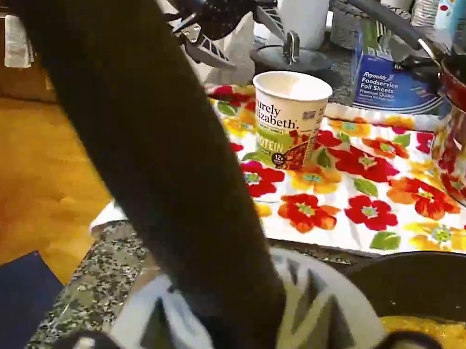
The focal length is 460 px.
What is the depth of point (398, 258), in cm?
21.7
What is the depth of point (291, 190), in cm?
48.8
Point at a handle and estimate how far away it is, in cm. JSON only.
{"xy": [376, 10], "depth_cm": 58.9}
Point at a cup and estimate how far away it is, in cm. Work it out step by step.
Location: (292, 101)
Endpoints: (256, 107), (317, 130)
Size in the image = √((317 − 256)² + (130 − 107)²) = 65 px
Physical size ≈ 7.3 cm
Distance from the camera = focal length × physical size ÷ size in the image = 460 × 7.3 ÷ 65 = 51.7 cm
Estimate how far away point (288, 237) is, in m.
0.414
